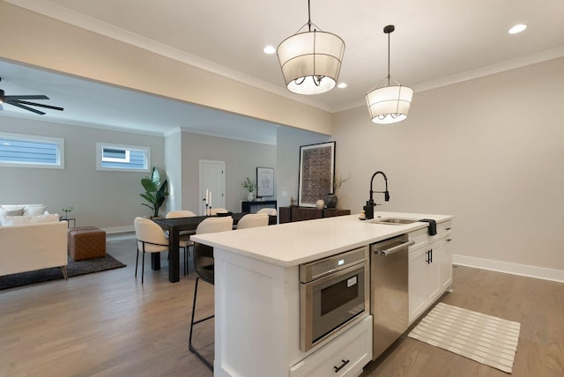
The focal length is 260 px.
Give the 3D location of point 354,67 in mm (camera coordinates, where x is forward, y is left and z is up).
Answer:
(3766, -1053, 1754)

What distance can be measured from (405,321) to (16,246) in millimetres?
4411

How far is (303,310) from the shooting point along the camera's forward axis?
4.06ft

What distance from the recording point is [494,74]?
12.3 feet

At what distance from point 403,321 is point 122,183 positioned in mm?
7503

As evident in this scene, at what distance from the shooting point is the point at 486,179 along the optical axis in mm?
3818

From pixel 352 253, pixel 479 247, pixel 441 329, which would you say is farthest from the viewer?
pixel 479 247

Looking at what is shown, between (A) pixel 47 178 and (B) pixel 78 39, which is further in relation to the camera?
(A) pixel 47 178

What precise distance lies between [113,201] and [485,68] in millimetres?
8412

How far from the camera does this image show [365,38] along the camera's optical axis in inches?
119

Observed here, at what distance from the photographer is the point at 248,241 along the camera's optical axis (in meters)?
1.56

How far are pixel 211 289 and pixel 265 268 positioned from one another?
2.24m

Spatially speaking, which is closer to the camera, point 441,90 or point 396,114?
point 396,114

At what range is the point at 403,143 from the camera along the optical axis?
4.63 meters

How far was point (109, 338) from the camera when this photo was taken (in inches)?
83.7

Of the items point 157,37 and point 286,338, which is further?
point 157,37

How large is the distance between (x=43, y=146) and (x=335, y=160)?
6.74m

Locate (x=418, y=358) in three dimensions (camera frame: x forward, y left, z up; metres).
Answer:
(1.88, -0.99, -1.23)

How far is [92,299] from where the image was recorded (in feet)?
9.45

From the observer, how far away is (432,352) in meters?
1.94

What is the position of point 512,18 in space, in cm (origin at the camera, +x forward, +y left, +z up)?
(268, -237, 176)

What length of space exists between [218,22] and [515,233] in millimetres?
4666

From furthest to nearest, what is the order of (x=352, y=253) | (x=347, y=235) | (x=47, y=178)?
(x=47, y=178) → (x=347, y=235) → (x=352, y=253)
